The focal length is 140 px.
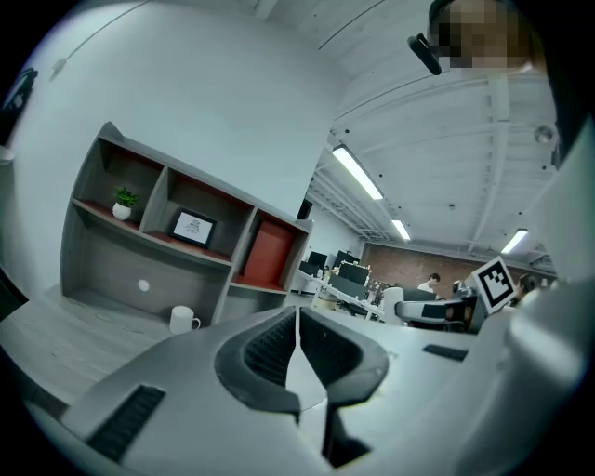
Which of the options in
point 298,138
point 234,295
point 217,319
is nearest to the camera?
point 217,319

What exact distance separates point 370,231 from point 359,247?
1.028m

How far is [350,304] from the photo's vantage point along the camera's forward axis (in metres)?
2.949

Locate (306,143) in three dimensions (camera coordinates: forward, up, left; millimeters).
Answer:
(714, 543, -50)

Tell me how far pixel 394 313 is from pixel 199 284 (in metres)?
0.653

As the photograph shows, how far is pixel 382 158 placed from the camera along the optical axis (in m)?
1.844

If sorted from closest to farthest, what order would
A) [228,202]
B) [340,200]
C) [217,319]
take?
[217,319], [228,202], [340,200]

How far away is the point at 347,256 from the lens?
4566 millimetres

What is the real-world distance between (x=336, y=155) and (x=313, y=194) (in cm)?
205.7

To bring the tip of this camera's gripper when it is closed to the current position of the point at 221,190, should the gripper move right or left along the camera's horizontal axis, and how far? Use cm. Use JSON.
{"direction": "left", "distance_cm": 25.0}

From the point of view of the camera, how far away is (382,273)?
15.238ft

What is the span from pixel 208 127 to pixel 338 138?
2.016 meters

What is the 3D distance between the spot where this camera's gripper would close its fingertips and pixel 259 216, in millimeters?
520

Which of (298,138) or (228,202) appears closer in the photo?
(228,202)

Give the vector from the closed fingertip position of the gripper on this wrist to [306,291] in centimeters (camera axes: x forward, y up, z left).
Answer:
(422.5, -166.2, -27.2)

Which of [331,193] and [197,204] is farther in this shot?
[331,193]

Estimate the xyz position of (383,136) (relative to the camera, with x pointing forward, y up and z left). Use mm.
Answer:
(1458, 1367, -1147)

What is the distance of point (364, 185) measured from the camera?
6.512 ft

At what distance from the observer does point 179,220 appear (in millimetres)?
426

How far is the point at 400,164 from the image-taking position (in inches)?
69.45

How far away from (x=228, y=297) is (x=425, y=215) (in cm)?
403.1

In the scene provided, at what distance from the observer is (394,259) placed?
4502 millimetres

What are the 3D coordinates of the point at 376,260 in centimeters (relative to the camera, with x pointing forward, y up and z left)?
(495.2, -87.0, -301.4)

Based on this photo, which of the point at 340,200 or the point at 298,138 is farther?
the point at 340,200

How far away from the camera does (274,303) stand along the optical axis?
61.7cm

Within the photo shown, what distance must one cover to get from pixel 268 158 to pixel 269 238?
1.243ft

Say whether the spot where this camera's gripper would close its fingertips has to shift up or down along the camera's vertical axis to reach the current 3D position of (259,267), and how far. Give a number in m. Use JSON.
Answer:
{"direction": "down", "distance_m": 0.076}
